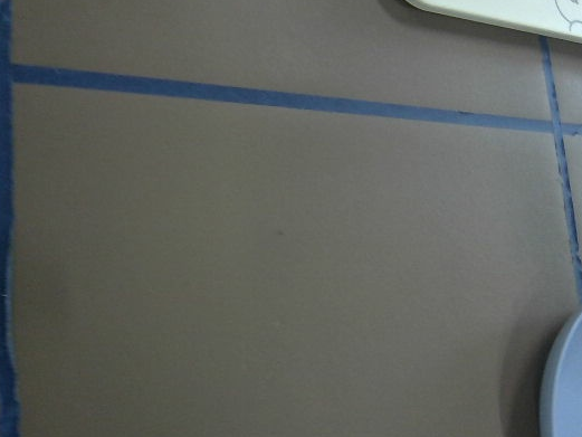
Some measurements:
Operator: I'd like the distance from the camera to pixel <185, 73>. (in metres) Use a full sentence.
Robot: The distance from the camera to pixel <185, 73> is 0.301 meters.
Operator: Guess how far pixel <355, 301> is from the lens. (in metres) Use a full sentence.
Robot: From the lens, pixel <355, 301> is about 0.326 meters away.
Operator: What's the z-distance of pixel <153, 381> from the camera? (in metres) Use a full sentence.
Robot: Pixel <153, 381> sits 0.268 meters from the camera.
Operator: how far apart pixel <217, 53> and pixel <232, 264>
(in metres) Use a full sentence.
Robot: distance from pixel <217, 53> to pixel <232, 264> is roughly 0.127 meters
Operator: Is pixel <120, 62> in front of pixel <535, 16>, as seen from the camera? Write 1 for yes and 0 for no.
Robot: 1
Operator: Is the gap between the camera and pixel <217, 53> smaller than 0.63 meters? Write 1 for yes and 0 for no.
Robot: 1
